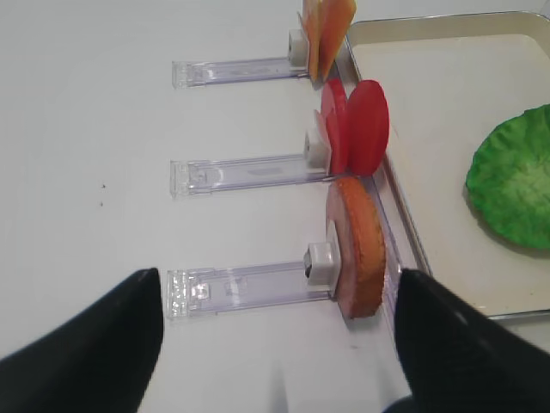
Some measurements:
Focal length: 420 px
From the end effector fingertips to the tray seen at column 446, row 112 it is 376 millimetres.
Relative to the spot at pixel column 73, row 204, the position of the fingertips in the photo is lower.
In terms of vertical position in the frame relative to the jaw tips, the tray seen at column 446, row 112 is further up.
